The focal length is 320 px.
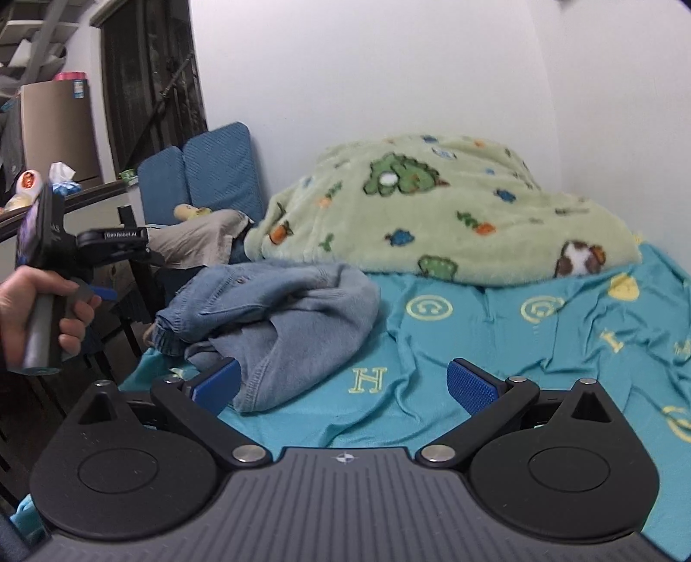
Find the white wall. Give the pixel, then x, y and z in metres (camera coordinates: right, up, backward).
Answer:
(367,65), at (0.078, 0.824, -1.021)

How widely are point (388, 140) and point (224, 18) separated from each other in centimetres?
105.1

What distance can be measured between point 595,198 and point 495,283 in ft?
2.172

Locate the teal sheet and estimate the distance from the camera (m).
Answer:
(496, 346), 0.374 m

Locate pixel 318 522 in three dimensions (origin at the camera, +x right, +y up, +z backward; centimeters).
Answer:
(-0.4, -3.7, -3.9)

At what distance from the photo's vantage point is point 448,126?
105.6 cm

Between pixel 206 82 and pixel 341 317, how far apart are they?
4.496 ft

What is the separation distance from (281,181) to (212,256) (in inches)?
20.33

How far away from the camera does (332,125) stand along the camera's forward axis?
114.3 centimetres

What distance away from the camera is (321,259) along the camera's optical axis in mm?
665

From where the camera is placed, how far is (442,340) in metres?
0.395

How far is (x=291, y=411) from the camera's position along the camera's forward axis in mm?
318

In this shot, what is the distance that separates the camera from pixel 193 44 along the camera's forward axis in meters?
1.083

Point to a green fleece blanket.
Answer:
(436,207)

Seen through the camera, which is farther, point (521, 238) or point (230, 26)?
point (230, 26)

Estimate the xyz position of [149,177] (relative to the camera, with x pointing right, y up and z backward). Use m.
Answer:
(-0.939, 0.500, -1.267)

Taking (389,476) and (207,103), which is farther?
(207,103)

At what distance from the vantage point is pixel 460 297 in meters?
0.498

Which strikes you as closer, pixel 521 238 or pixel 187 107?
pixel 521 238

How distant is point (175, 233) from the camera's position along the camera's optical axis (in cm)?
96.6
